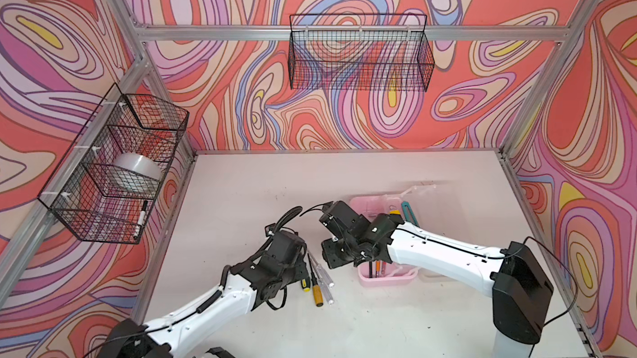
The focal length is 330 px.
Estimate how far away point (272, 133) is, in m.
1.220
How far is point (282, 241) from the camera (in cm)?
66.5
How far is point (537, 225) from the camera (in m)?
1.088
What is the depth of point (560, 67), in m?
0.989
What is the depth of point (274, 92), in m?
1.093
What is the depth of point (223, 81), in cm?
106.1
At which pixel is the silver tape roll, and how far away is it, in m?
(137, 167), 0.745 m
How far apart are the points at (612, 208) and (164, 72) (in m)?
1.278
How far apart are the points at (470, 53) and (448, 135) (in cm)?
32.5
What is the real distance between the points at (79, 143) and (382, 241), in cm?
68.3
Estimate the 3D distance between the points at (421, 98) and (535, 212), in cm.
54.4
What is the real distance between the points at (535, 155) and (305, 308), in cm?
89.7
